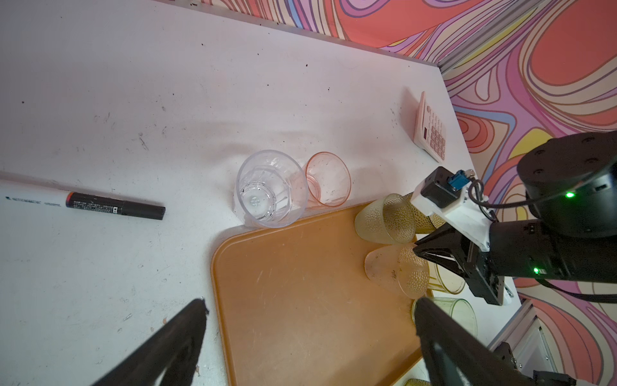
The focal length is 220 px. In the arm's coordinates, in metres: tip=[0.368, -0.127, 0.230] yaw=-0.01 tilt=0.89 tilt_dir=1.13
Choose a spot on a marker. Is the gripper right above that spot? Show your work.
Marker: at (100, 204)
Where the gripper would land: (229, 283)
Error right in the image ≈ -0.139 m
Error up in the image ≈ 0.077 m
Image right, in the arm's axes = (cos(yaw), sin(yaw)) = (cos(-0.01), sin(-0.01)) = (1.000, -0.010)
Image up, in the arm's axes = (-sin(yaw), cos(yaw)) = (0.010, 1.000)
Move = error right × image right + error up × image up = -0.139 × (1.000, -0.010) + 0.077 × (0.010, 1.000) = (-0.138, 0.078) m
Target = tip + move = (0.368, -0.127) + (-0.138, 0.078) = (0.230, -0.049) m
Length of the move = √((-0.138)² + 0.078²) = 0.159 m
Lined up (within 0.02 m)? 0.159 ≥ 0.02, so no
